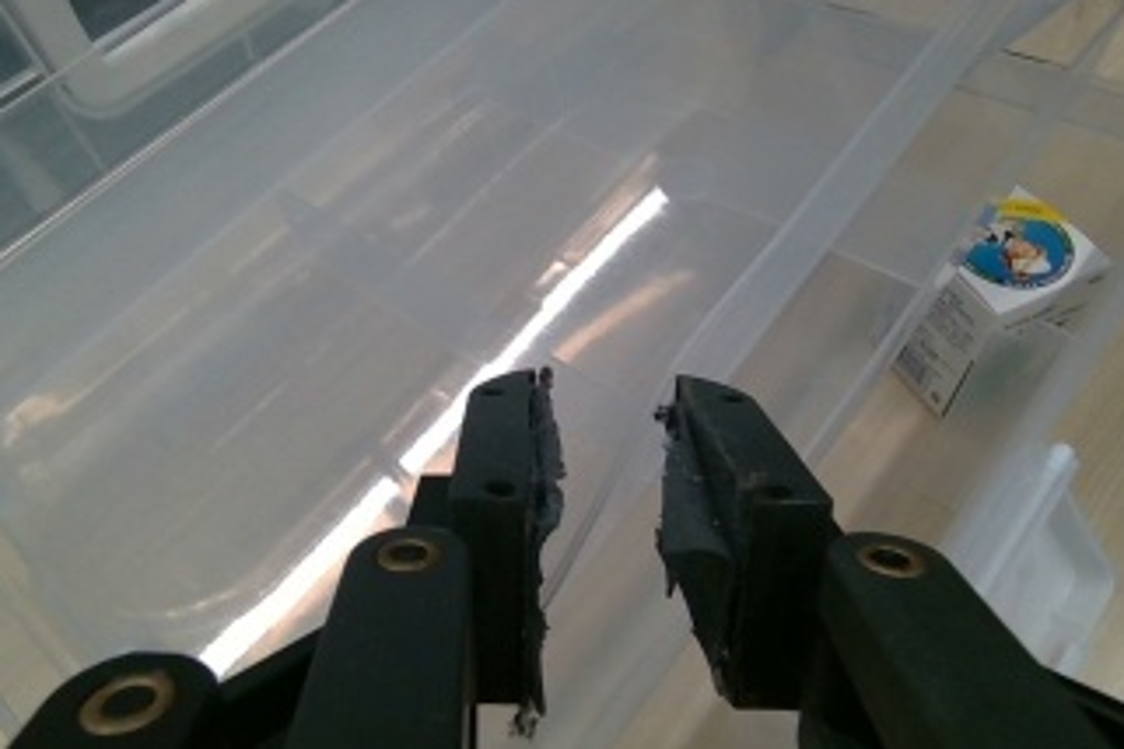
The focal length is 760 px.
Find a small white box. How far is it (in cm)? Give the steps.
Pixel: (1031, 271)
Edges: (929, 402), (1063, 222)
Size in the image = √((1063 − 929)² + (402 − 222)²) = 224 px
True size ≈ 7.5 cm
Distance = focal length × true size ÷ size in the image = 760 × 7.5 ÷ 224 = 25.4 cm
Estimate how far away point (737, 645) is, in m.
0.080
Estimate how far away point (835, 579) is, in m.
0.070
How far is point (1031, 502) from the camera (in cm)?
17.3
